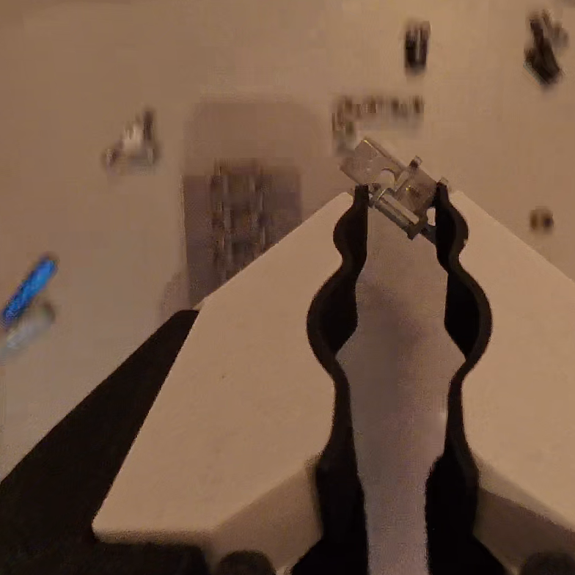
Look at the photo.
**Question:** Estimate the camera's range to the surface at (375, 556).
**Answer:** 20.0 centimetres.

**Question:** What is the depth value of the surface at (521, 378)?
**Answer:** 7.8 centimetres.

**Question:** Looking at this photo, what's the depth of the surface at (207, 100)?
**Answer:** 21.1 centimetres.

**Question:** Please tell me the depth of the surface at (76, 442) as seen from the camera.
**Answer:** 8.0 centimetres.

